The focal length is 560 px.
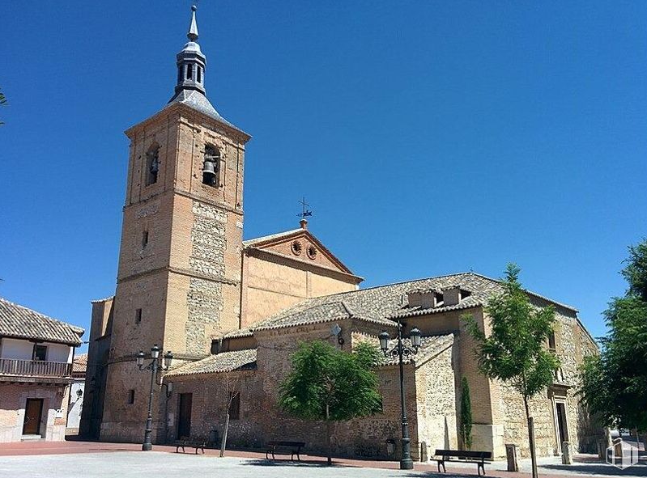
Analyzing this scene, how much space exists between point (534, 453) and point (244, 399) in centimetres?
1386

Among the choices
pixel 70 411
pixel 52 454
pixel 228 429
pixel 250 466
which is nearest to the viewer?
pixel 250 466

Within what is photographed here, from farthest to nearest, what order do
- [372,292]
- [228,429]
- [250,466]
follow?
[372,292]
[228,429]
[250,466]

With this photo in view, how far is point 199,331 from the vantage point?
28942 mm

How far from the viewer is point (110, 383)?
2949 cm

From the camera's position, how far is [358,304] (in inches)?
1052

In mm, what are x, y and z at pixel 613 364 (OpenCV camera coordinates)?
(10025, 4342, 19337)

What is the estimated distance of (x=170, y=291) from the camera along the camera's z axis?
27.9 metres

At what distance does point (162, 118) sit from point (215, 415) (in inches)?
653

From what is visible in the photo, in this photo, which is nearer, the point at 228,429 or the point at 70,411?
the point at 228,429

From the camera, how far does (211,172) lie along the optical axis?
102 feet

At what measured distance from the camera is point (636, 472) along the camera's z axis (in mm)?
17243

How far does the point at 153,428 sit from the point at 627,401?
20.5 m

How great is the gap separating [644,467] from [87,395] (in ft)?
98.1

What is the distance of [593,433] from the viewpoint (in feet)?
89.8

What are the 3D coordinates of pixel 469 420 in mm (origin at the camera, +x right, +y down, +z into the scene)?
(5362, 6675, 20574)

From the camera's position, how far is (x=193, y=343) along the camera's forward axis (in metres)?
28.6

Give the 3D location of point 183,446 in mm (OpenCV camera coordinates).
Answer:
(-5507, 8181, 21988)

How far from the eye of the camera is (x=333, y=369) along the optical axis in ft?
59.5

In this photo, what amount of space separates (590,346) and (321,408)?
756 inches

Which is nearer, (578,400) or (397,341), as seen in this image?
(397,341)

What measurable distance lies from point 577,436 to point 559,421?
1.93 metres

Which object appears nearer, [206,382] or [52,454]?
[52,454]
